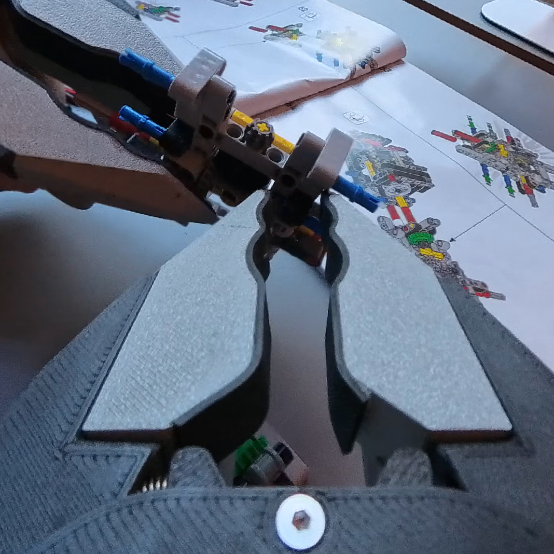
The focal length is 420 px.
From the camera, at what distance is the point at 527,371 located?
0.241ft

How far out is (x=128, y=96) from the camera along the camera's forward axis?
15.9cm

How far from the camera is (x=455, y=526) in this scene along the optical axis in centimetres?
5.2

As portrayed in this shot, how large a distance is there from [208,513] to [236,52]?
13.18 inches

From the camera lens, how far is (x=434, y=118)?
0.948 ft

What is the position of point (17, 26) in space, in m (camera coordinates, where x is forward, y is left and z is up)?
(0.142, 0.090, 0.089)

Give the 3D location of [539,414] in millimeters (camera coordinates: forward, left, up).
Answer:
(67, -42, -21)

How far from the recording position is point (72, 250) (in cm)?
22.7

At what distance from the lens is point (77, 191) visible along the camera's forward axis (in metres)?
0.139

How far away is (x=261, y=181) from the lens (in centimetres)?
14.6

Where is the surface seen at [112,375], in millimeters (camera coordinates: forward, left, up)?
(75, 28, -16)

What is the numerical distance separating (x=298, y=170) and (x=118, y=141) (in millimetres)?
61

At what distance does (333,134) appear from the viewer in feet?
0.425

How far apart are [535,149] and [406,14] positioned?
213mm

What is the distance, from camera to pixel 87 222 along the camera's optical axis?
0.237m
